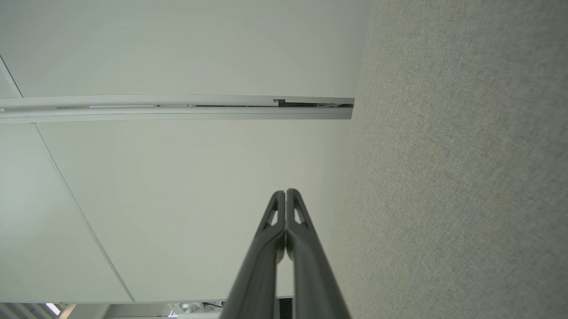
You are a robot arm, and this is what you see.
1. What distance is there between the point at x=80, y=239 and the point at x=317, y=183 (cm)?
Approximately 98cm
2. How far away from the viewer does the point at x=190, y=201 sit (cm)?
Approximately 80cm
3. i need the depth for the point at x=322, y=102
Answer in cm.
Approximately 65cm
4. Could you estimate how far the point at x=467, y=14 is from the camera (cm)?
Approximately 15cm
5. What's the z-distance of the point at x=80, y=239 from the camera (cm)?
Approximately 87cm
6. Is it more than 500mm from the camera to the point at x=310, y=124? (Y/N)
Y
